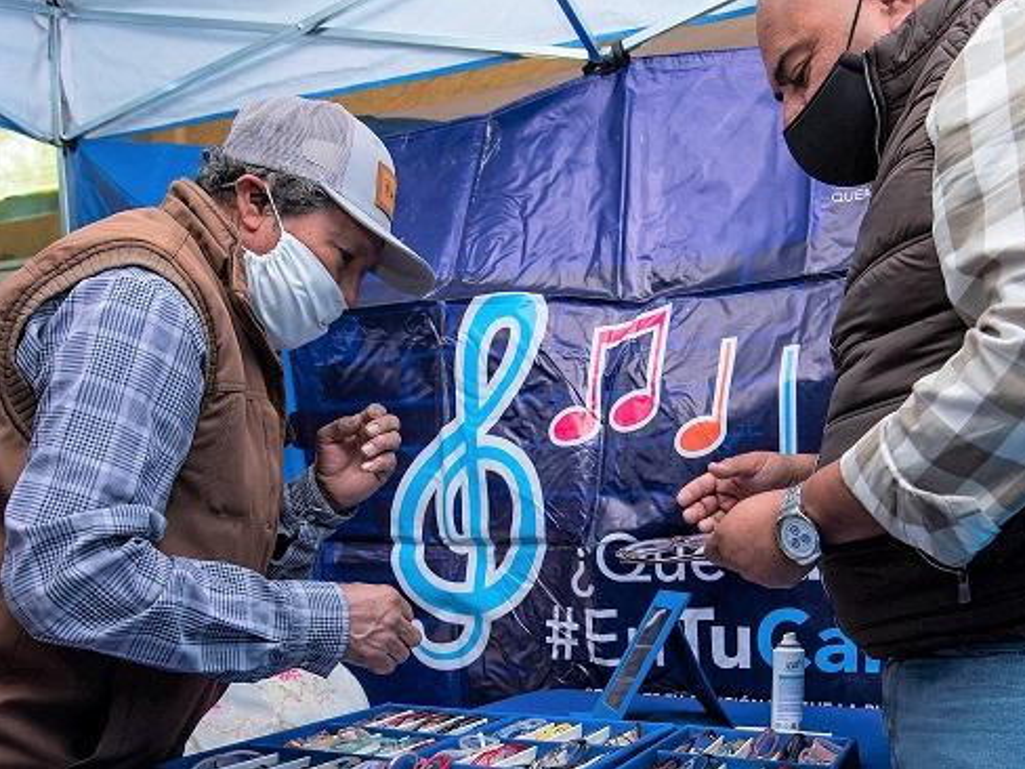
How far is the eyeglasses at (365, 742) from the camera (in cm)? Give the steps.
Opposite edges: (298, 738), (411, 751)
Actual size ≈ 15.3 cm
Apparent size = √((411 - 298)² + (751 - 738)²) = 114 px
Focal length ≈ 1040 px
Distance = focal length · actual size / apparent size = 1040 · 15.3 / 114 = 139.6 cm
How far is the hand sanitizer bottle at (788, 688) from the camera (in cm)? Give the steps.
Opposite edges: (790, 631), (787, 732)
Actual size ≈ 16.6 cm
Apparent size = √((790 - 787)² + (732 - 631)²) = 101 px
Distance = focal length · actual size / apparent size = 1040 · 16.6 / 101 = 170.9 cm
